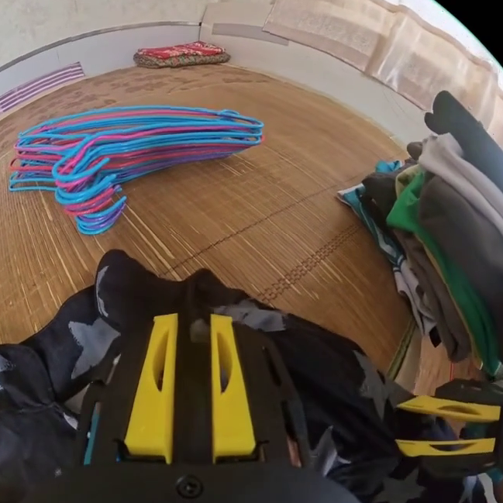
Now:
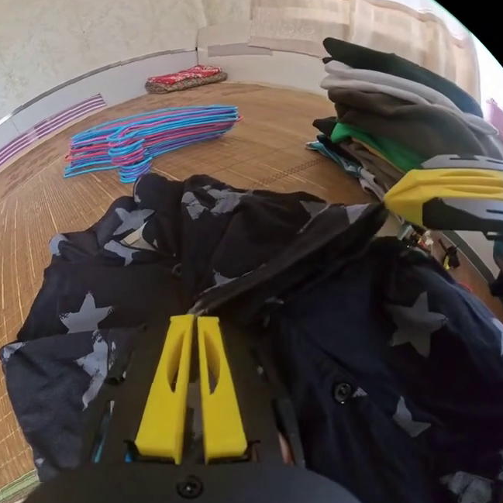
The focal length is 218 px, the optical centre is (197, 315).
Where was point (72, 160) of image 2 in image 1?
[20, 168]
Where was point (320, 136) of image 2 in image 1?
[361, 191]
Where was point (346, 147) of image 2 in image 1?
[401, 238]
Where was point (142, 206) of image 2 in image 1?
[113, 325]
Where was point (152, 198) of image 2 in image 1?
[127, 314]
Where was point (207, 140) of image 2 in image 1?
[208, 159]
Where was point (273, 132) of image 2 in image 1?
[295, 159]
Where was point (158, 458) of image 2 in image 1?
on the gripper
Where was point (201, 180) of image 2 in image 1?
[206, 280]
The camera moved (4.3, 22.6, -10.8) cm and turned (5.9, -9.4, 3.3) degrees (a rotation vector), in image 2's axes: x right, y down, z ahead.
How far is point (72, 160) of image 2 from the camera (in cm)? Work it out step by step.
Match in image 1: (20, 168)
Lens distortion: too large to triangulate
Depth ≈ 52.3 cm
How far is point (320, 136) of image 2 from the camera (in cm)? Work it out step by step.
Match in image 1: (361, 191)
Lens distortion: too large to triangulate
Depth ≈ 38.8 cm
